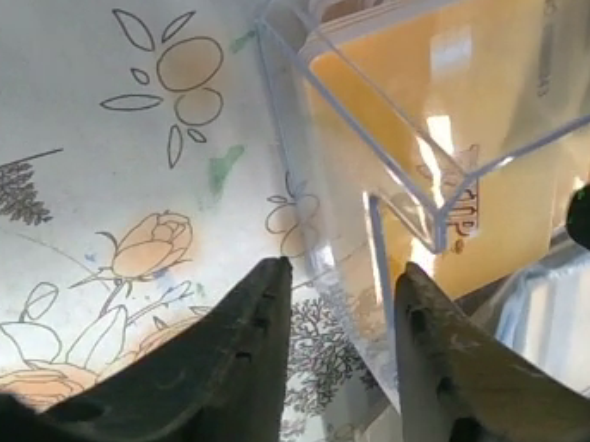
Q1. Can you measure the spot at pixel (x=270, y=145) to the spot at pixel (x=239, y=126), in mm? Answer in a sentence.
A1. From the spot at pixel (x=270, y=145) to the spot at pixel (x=239, y=126) it is 10 millimetres.

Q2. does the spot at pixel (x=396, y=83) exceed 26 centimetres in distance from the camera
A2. no

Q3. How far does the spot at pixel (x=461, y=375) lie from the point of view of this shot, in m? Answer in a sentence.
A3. Relative to the camera, the spot at pixel (x=461, y=375) sits at a depth of 0.085 metres.

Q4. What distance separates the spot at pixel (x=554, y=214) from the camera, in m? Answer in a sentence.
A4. The camera is separated from the spot at pixel (x=554, y=214) by 0.209 metres.

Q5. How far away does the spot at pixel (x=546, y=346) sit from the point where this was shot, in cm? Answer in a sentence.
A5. The z-distance from the camera to the spot at pixel (x=546, y=346) is 27.6 centimetres.

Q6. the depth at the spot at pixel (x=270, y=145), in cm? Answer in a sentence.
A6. The distance from the camera to the spot at pixel (x=270, y=145) is 16.0 centimetres.

